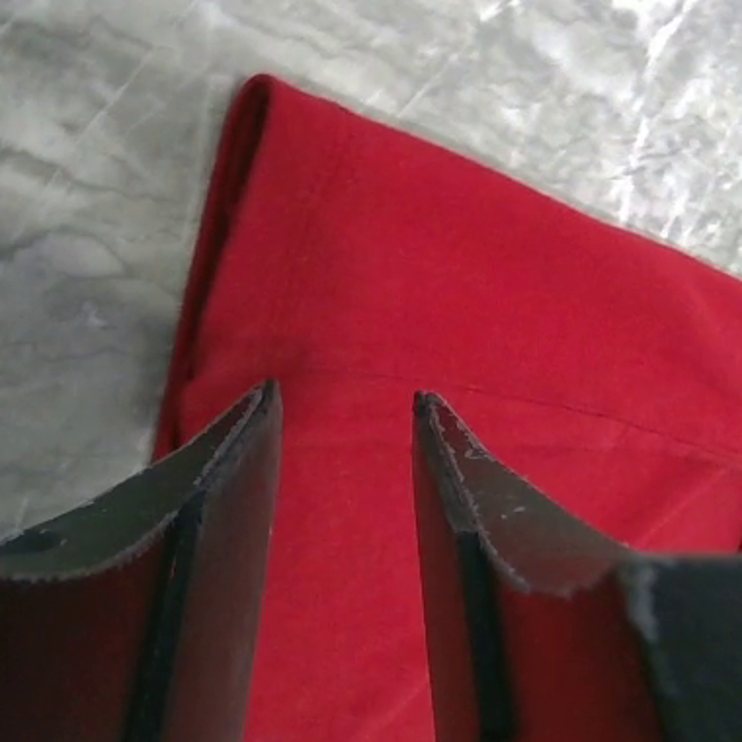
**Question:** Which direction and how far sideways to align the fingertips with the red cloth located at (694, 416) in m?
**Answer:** 0.148 right

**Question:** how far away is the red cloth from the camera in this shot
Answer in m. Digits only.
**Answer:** 0.344

